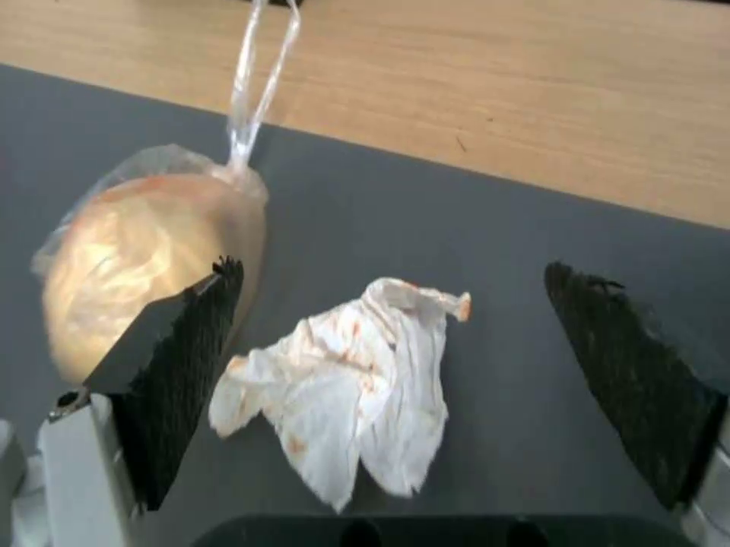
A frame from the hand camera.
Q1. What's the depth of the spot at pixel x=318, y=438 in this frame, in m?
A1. 0.145

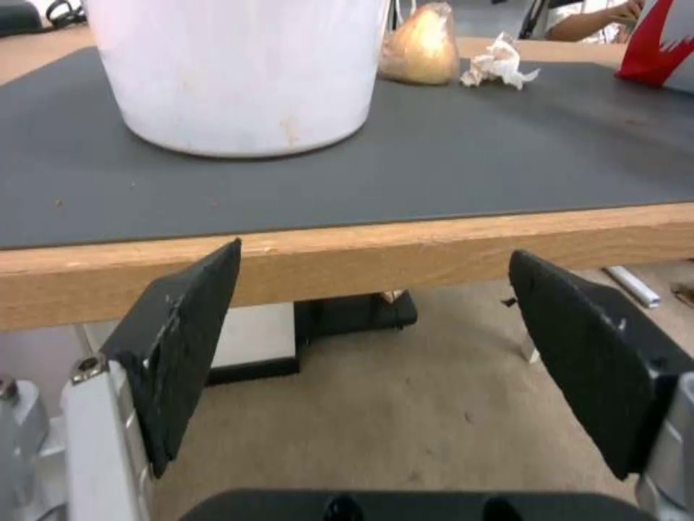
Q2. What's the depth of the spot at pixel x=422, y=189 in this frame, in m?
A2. 0.204

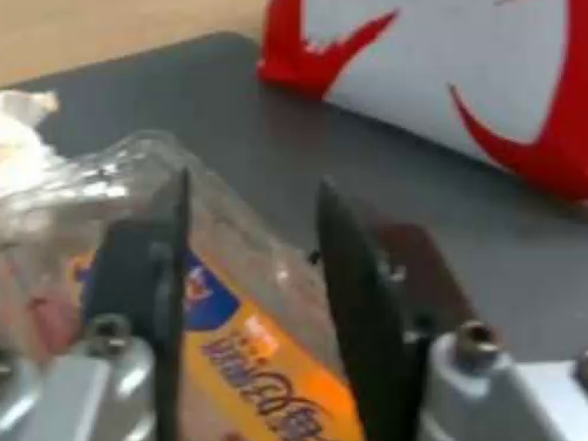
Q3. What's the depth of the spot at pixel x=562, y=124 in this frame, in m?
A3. 0.329

